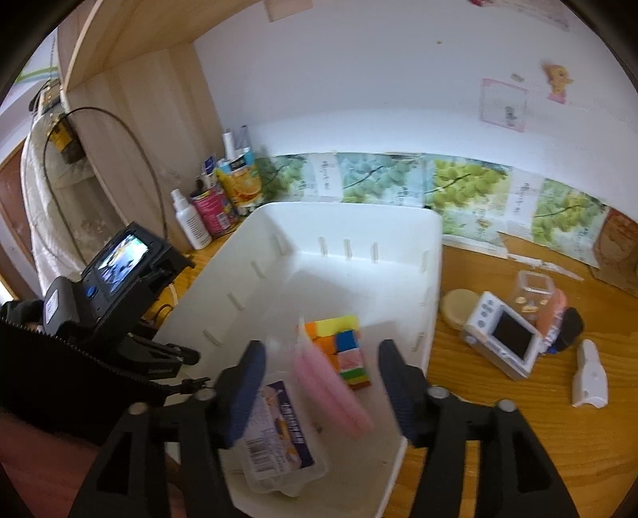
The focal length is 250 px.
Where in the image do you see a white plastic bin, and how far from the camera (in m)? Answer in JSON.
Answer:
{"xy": [311, 222], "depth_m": 0.328}

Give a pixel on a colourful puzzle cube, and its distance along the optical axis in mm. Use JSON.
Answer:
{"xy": [339, 346], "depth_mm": 195}

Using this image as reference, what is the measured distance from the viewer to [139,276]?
0.128m

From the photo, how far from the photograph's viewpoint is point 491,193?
31.8 cm

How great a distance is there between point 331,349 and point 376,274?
0.152 metres

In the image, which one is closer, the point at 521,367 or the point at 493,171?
the point at 521,367

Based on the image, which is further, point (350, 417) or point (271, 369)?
point (271, 369)

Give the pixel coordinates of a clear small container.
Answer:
(534, 290)

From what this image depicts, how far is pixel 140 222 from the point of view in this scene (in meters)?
0.357

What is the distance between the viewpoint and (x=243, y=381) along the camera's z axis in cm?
8.1

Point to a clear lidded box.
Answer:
(278, 434)

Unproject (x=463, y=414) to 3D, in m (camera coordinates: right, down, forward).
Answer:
(0.044, 0.042, 0.061)

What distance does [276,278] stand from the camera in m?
0.350

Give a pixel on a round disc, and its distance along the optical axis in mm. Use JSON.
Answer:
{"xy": [458, 311], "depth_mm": 239}

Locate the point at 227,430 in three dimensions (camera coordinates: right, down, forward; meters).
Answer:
(-0.029, 0.045, 0.060)

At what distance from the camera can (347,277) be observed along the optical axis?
1.063ft

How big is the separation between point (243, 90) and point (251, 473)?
1.898 feet

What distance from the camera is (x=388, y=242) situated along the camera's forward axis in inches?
11.84

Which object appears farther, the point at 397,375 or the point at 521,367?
the point at 521,367

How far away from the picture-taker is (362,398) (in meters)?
0.214

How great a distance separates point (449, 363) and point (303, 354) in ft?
0.486

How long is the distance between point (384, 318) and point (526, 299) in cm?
16.5
